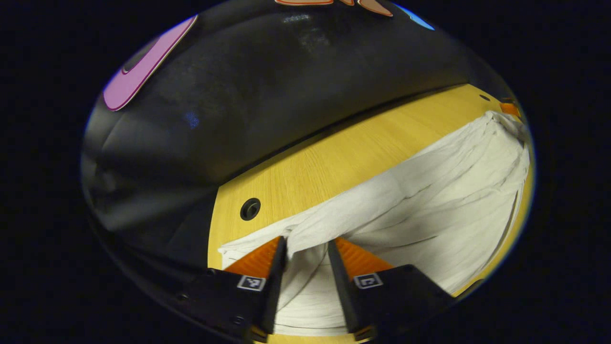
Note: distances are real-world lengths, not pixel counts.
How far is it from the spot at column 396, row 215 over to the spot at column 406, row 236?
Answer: 1 inch.
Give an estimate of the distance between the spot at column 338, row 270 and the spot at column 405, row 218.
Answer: 4 inches.
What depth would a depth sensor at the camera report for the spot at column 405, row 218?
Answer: 5 inches.
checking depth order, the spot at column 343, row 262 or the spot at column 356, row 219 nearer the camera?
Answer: The spot at column 343, row 262.
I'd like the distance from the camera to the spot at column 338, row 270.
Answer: 3 inches.
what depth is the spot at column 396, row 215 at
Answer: 5 inches.
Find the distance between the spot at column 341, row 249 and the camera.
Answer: 4 inches.
